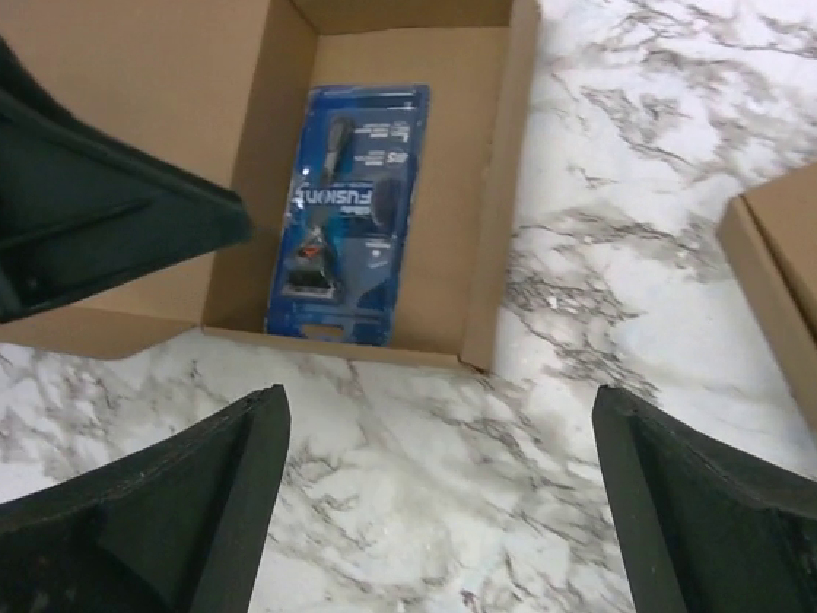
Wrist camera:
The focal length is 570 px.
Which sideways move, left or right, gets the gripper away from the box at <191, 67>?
right
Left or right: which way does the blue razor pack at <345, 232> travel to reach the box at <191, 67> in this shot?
left
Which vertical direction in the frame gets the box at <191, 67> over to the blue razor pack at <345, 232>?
down
